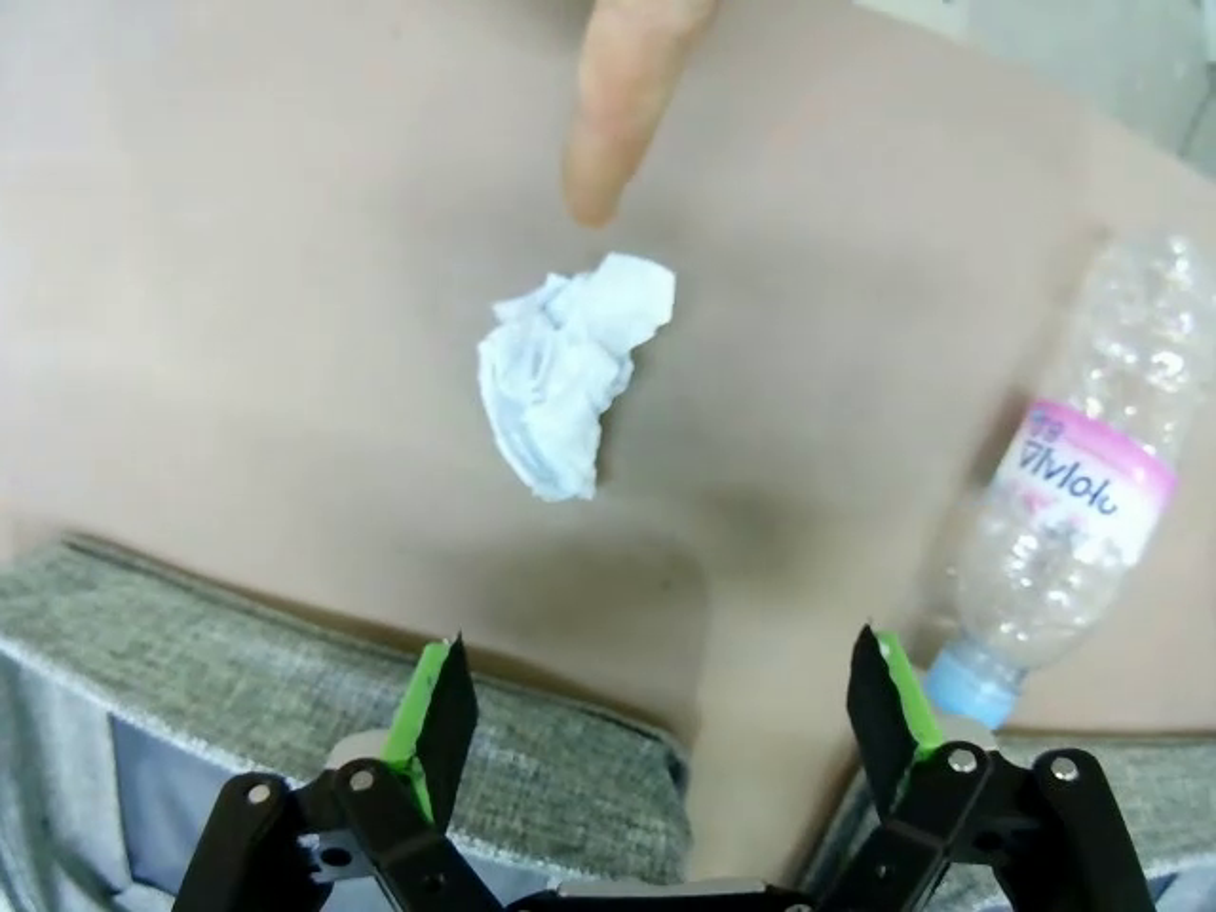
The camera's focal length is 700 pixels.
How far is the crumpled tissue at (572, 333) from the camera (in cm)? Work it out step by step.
True size ≈ 6.4 cm
Edges: (513, 470), (606, 256)
Apparent size = √((606 − 513)² + (470 − 256)²) = 233 px
Depth = focal length × true size ÷ apparent size = 700 × 6.4 ÷ 233 = 19.2 cm
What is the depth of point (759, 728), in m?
0.230
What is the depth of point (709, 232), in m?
0.201
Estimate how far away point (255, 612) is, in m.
0.223
